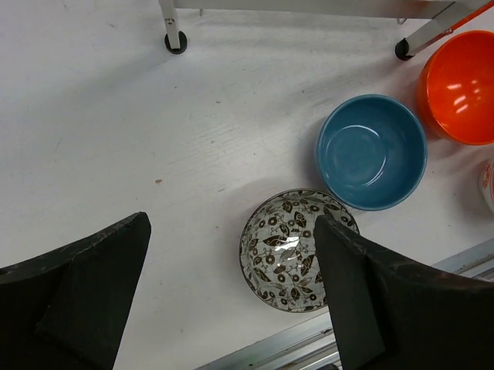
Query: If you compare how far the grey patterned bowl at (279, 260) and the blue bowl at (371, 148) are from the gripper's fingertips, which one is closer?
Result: the grey patterned bowl
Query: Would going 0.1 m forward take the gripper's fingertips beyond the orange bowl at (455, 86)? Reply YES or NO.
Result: NO
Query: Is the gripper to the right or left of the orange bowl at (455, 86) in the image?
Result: left
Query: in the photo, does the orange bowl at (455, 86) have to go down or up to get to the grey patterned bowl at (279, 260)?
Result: down
